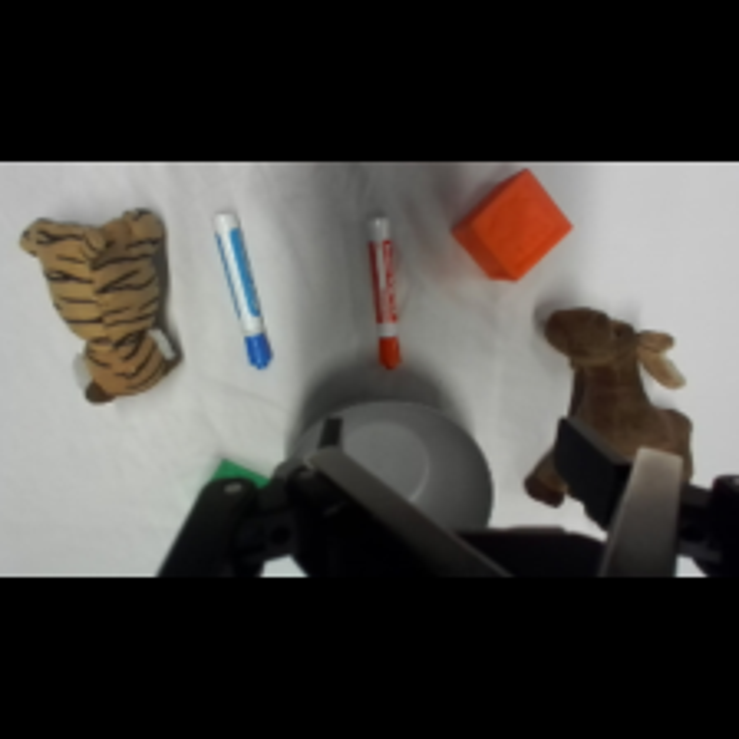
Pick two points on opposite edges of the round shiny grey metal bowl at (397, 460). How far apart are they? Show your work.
Real size ≈ 13.9 cm
Opposite edges: (356, 406), (490, 507)
Size in the image = √((490 - 356)² + (507 - 406)²) = 168 px
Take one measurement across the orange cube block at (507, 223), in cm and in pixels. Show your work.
Real size ≈ 5.7 cm
Opposite edges: (486, 199), (538, 258)
Size in the image = √((538 - 486)² + (258 - 199)²) = 79 px
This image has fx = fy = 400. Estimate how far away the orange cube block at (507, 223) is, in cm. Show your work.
Depth = focal length · real size / size in the image = 400 · 5.7 / 79 = 28.9 cm
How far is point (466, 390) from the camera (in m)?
0.361
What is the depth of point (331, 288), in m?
0.334
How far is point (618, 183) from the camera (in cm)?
32.7
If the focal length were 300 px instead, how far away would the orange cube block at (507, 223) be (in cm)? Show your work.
Depth = focal length · real size / size in the image = 300 · 5.7 / 79 = 21.6 cm
